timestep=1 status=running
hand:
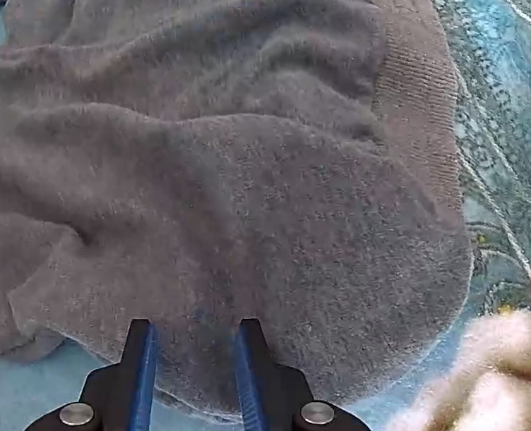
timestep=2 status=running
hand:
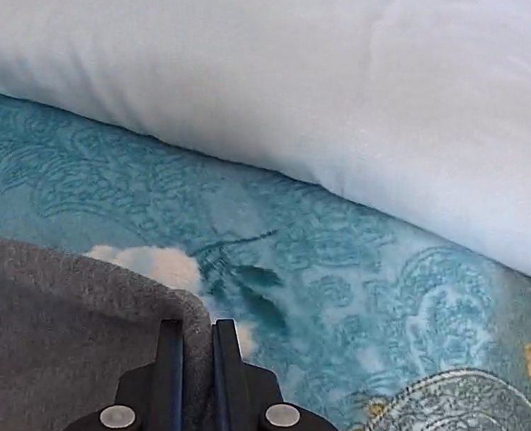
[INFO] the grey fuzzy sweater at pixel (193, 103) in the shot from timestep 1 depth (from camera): 182 millimetres
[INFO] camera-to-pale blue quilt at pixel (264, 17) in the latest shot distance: 263 millimetres
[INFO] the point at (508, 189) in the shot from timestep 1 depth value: 164 millimetres
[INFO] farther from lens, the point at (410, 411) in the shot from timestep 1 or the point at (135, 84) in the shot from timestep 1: the point at (135, 84) in the shot from timestep 1
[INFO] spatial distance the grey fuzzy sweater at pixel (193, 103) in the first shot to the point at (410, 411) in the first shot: 154 millimetres
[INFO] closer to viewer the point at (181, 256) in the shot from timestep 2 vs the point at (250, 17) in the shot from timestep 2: the point at (181, 256) in the shot from timestep 2
